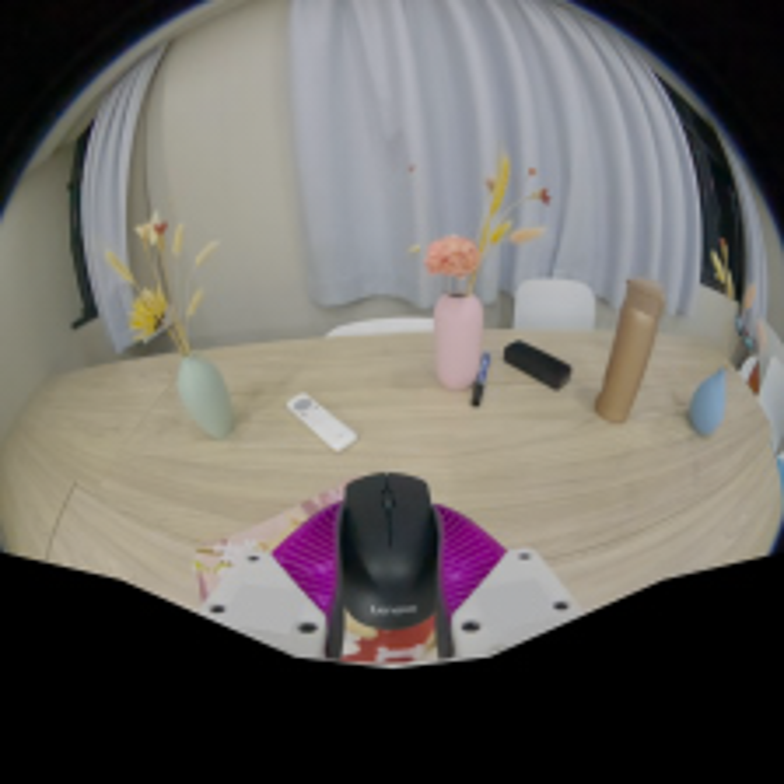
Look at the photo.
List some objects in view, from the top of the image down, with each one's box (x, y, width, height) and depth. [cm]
- yellow flower: [511, 228, 35, 17], 30.3 cm
- orange flower: [424, 234, 56, 42], 32.0 cm
- brown bottle: [595, 280, 70, 144], 28.4 cm
- white chair: [514, 280, 81, 52], 92.5 cm
- yellow flower: [130, 287, 38, 53], 28.7 cm
- pink vase: [434, 294, 49, 94], 39.6 cm
- white chair: [326, 318, 108, 18], 73.0 cm
- blue vase: [178, 357, 56, 81], 35.7 cm
- white remote control: [287, 392, 70, 60], 43.2 cm

